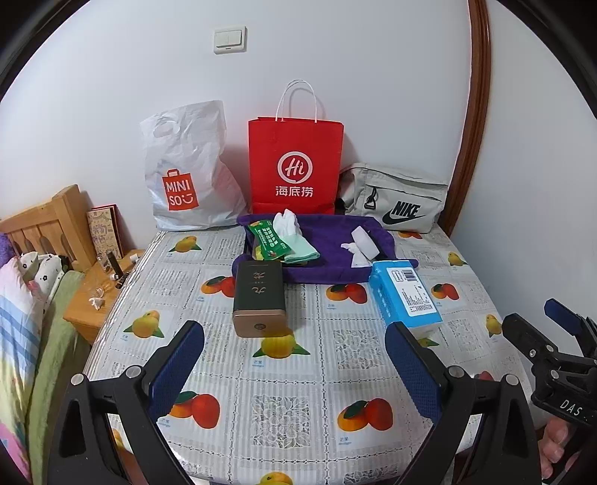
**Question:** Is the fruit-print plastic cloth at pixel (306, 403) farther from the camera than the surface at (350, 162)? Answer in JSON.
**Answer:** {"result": false}

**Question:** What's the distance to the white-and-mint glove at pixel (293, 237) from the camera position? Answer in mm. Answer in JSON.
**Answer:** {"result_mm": 471}

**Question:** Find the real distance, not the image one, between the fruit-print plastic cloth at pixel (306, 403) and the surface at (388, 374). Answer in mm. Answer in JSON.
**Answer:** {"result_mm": 138}

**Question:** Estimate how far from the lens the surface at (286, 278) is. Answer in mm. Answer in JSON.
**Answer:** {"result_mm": 437}

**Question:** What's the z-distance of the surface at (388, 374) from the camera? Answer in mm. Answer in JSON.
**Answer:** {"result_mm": 309}

